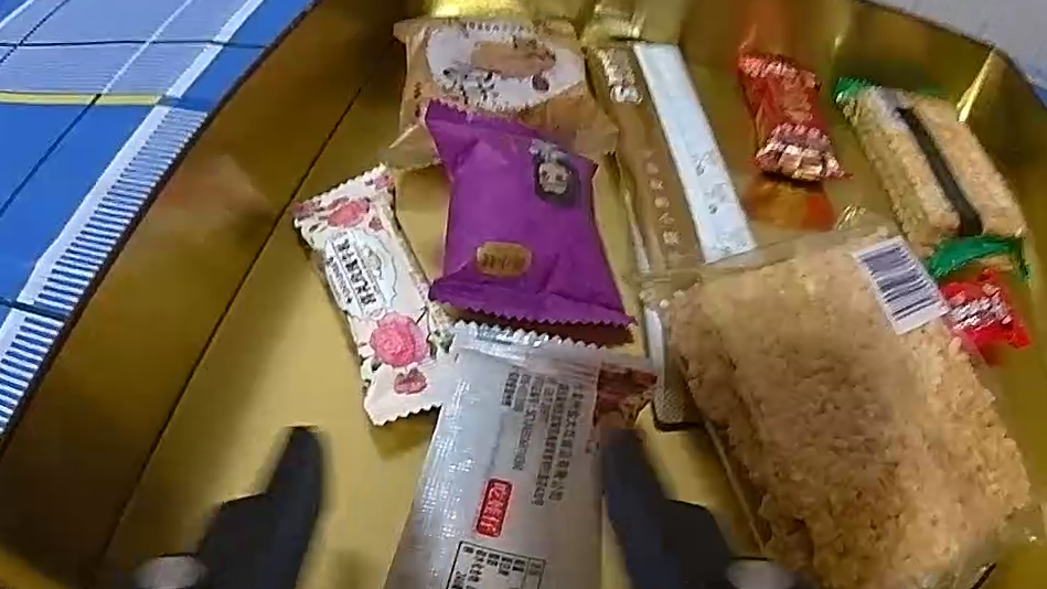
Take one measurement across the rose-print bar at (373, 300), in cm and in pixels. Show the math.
Real size ≈ 2.4 cm
Edges: (340, 313), (426, 281)
Size in pixels = sqrt((426 - 340)^2 + (313 - 281)^2) = 92 px
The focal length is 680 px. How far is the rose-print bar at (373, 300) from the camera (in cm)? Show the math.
Distance = focal length * real size / size in pixels = 680 * 2.4 / 92 = 17.7 cm
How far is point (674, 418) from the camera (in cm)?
16.2
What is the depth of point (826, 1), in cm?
23.7
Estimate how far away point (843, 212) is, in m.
0.22
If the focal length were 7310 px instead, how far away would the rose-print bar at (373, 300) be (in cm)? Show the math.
Distance = focal length * real size / size in pixels = 7310 * 2.4 / 92 = 190.7 cm
